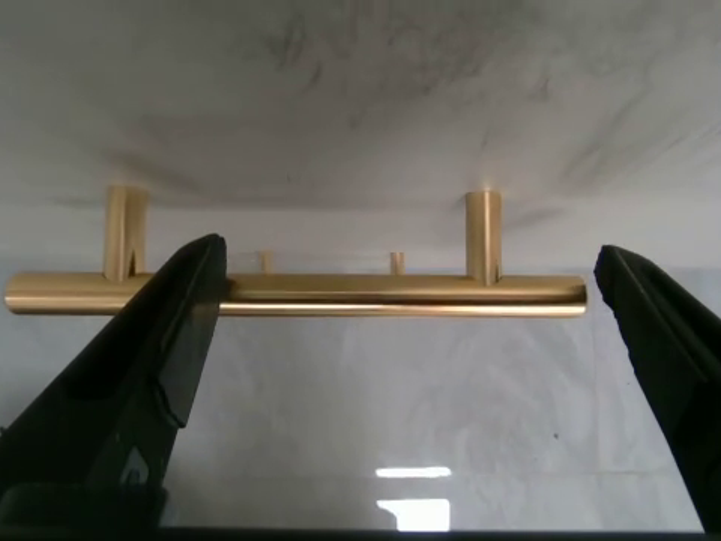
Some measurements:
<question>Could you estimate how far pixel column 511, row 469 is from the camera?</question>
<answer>54.7 centimeters</answer>
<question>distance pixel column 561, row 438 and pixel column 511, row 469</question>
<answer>6.6 centimeters</answer>
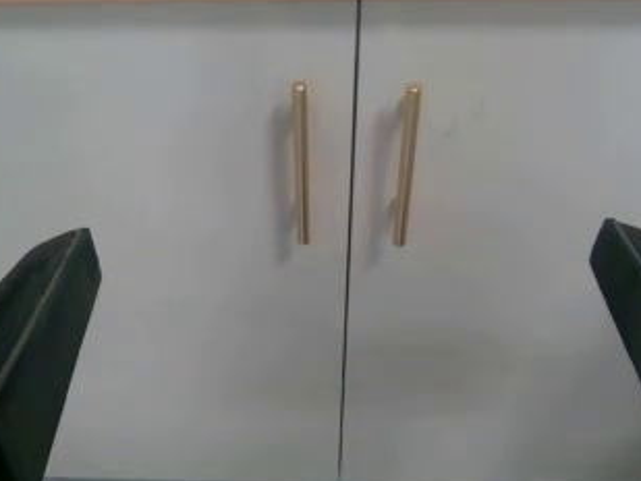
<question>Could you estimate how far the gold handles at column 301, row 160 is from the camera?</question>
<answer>48.6 centimeters</answer>
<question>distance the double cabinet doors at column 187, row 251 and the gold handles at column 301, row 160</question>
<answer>16.1 centimeters</answer>
